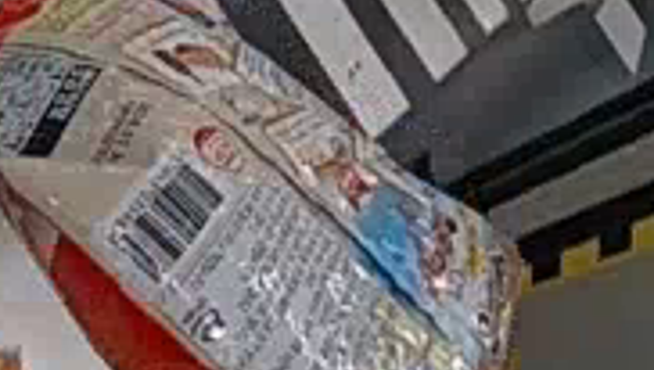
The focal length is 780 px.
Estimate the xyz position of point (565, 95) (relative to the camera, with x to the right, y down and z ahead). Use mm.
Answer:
(1260, -491, 4444)

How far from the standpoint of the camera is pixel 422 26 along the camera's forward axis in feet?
10.580

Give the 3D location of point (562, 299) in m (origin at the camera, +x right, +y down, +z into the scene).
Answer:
(0.600, 0.298, 2.174)

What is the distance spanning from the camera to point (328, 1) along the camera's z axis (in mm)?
2639

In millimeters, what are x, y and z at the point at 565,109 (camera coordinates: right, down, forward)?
(1222, -401, 4313)

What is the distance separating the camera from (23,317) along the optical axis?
0.394 m

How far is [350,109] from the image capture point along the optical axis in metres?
2.413

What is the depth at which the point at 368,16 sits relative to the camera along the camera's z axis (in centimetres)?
283.0

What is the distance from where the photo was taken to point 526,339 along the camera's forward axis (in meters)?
2.238

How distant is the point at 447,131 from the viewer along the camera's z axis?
115.39 inches

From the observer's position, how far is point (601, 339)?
2.162m

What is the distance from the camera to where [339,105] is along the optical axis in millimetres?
2364
